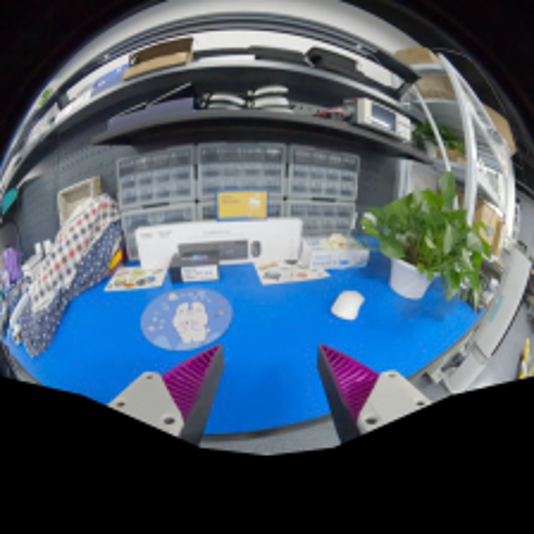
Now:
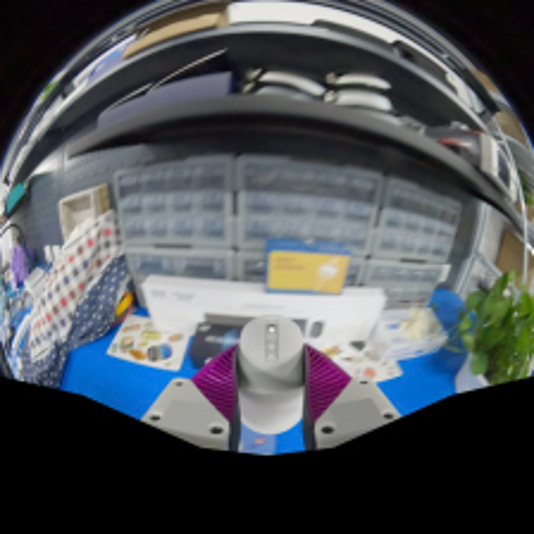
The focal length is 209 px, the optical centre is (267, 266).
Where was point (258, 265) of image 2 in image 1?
[211, 209]
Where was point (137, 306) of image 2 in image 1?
[125, 261]
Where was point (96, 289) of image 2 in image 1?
[97, 245]
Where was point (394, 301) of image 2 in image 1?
[317, 232]
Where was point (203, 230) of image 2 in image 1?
[176, 191]
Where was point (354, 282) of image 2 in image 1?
[278, 216]
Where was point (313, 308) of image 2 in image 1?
[250, 231]
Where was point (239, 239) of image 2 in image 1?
[199, 194]
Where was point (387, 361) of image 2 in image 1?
[316, 268]
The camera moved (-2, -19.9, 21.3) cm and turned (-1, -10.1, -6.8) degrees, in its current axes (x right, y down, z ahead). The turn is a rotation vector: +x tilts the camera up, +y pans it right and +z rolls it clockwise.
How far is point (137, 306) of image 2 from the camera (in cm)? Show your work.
In image 1: (125, 261)
Lens distortion: too large to triangulate
Estimated depth ≈ 52.1 cm
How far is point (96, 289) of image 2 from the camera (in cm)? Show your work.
In image 1: (97, 245)
Lens distortion: too large to triangulate
Estimated depth ≈ 38.2 cm
